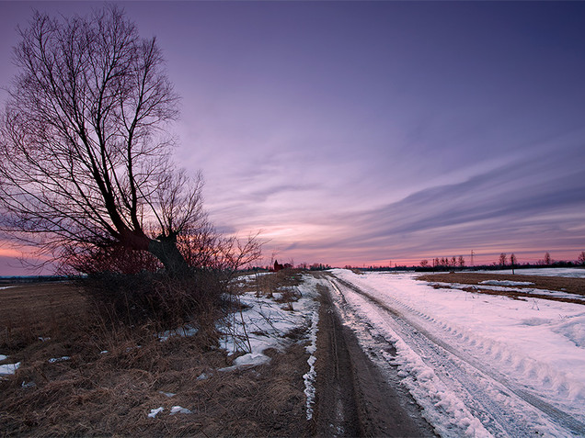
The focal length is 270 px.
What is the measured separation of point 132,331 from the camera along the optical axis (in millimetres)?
6797

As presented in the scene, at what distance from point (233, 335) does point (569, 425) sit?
5.35m

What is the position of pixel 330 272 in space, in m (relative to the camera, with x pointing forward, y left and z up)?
(54.27, -7.39, -10.68)

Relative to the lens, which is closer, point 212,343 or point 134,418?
point 134,418

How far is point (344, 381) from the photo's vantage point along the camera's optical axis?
14.6 feet

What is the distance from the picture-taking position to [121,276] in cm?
792

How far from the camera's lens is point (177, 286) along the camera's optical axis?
7638 millimetres

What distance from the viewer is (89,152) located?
885 centimetres

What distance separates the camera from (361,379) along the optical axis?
178 inches

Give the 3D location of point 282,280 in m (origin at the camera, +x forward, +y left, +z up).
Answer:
(22.94, 0.86, -5.23)

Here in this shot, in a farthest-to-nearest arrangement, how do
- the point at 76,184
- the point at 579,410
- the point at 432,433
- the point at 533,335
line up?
the point at 76,184
the point at 533,335
the point at 579,410
the point at 432,433

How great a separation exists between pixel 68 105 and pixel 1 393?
26.7 ft

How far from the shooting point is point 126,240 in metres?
9.13

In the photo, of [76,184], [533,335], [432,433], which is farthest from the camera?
[76,184]

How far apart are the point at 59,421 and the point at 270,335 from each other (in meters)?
4.43

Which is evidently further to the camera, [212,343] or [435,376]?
[212,343]

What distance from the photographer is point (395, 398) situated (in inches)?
151

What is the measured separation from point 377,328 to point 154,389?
5.96 metres

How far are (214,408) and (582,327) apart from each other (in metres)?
8.77

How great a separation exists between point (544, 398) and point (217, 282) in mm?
7467

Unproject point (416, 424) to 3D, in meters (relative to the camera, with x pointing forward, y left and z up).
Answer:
(3.24, -1.44, -2.42)

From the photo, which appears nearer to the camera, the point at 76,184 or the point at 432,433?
the point at 432,433

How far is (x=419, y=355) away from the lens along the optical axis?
555 centimetres
